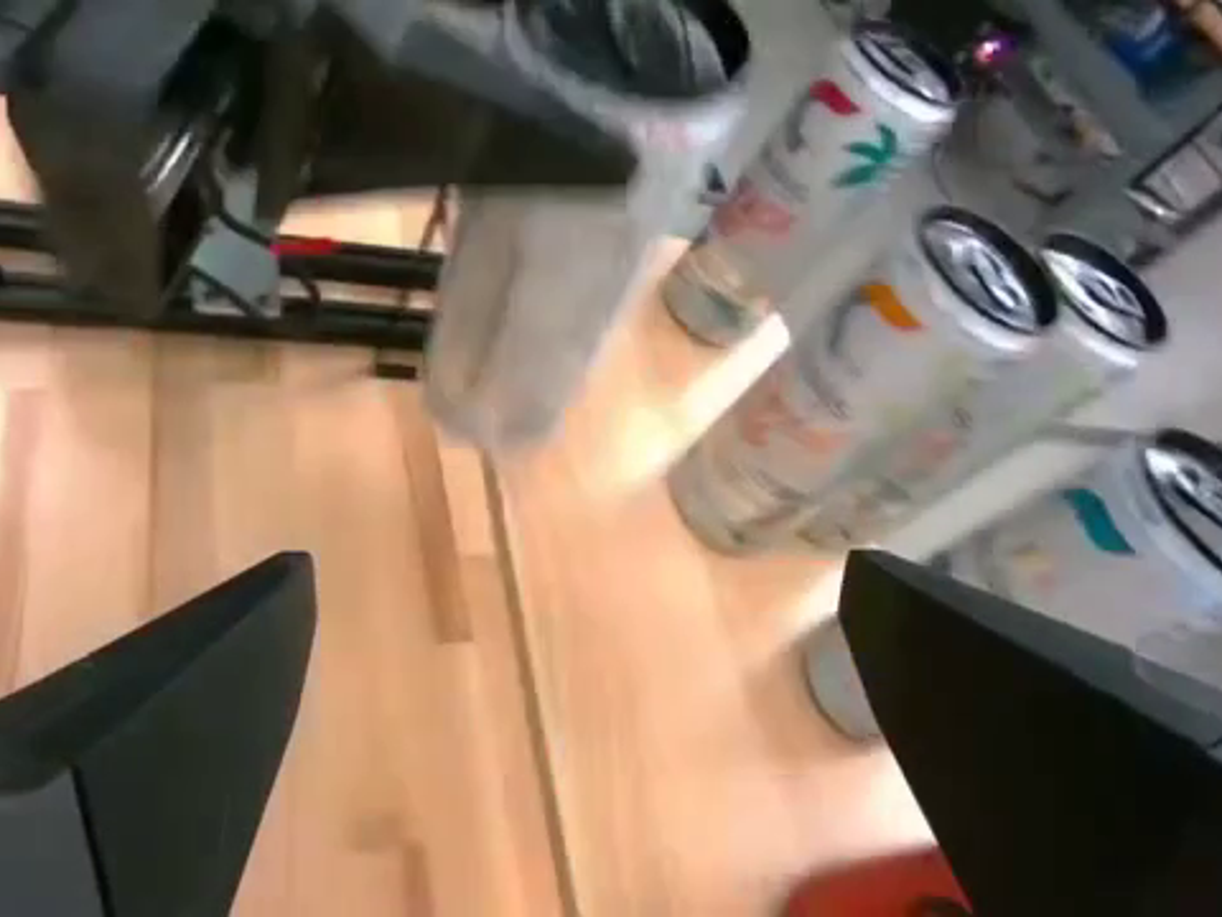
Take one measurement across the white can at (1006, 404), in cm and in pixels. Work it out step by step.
Physical span ≈ 12.5 cm
Opposite edges: (903, 523), (1127, 266)
Apparent span = √((1127 − 903)² + (523 − 266)²) = 341 px
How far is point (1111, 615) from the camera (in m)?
0.234
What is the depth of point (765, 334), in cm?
45.0
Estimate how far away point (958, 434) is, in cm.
31.0
